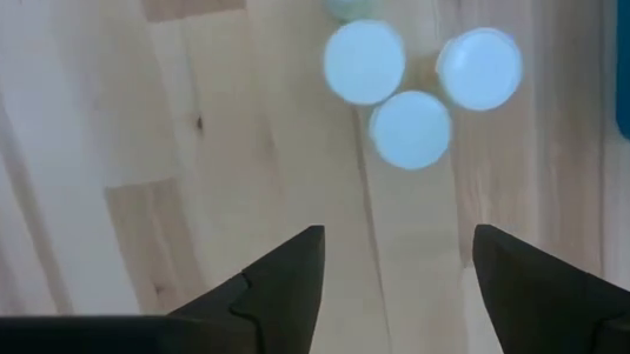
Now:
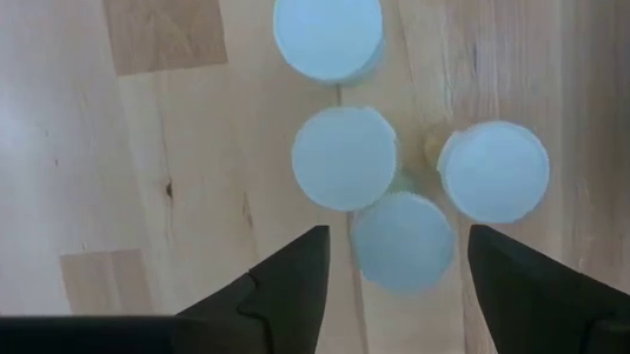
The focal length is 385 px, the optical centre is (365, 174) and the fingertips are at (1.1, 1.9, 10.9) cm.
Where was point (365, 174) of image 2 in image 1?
[380, 73]
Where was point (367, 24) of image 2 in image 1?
out of view
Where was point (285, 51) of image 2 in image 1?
out of view
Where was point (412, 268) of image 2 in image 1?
[419, 149]
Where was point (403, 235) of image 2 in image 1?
[411, 122]
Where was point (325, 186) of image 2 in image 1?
[353, 83]
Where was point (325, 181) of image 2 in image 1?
[353, 79]
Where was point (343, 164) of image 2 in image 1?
[364, 66]
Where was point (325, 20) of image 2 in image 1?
out of view
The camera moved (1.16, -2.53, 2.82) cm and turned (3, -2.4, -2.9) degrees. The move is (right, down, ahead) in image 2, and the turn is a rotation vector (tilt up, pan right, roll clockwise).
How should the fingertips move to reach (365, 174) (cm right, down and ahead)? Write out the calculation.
Same point in image 1: (380, 73)
Lens distortion: small
Without the rotation = (380, 73) rotated by (-3, 2.4, 2.9) degrees = (400, 95)
Shift in y = 95 - 174 = -79 px
Pixels from centre = 95 - 174 = -79 px
Depth = (focal length · move down - pixels from centre · move ahead) / shift = (385 · (-2.53) - (-79) · 2.82) / (-79) = (-974.05 - (-222.78)) / (-79) = -751.27 / (-79) = 9.5 cm
Right of the camera = (x - centre x) · depth / focal length = (365 - 365) · 9.5 / 385 = 0.0 cm
Down from the camera = (y - centre y) · depth / focal length = (174 - 174) · 9.5 / 385 = 0.0 cm
From the fingertips = (right, down, depth) - fingertips = (0.0, 0.0, 9.5) - (1.1, 1.9, 10.9) = (-1.1, -1.9, -1.4) cm
Between the fingers? no
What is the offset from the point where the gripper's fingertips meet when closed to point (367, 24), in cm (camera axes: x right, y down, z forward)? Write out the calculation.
Same point in image 1: out of view, so can't triangulate
Depth ≈ 9.1 cm
Right of the camera = (x - centre x) · depth / focal length = (367 - 365) · 9.1 / 385 = 0.0 cm
Down from the camera = (y - centre y) · depth / focal length = (24 - 174) · 9.1 / 385 = -3.5 cm
From the fingertips = (right, down, depth) - fingertips = (0.0, -3.5, 9.1) - (1.1, 1.9, 10.9) = (-1.1, -5.4, -1.8) cm
Between the fingers? no
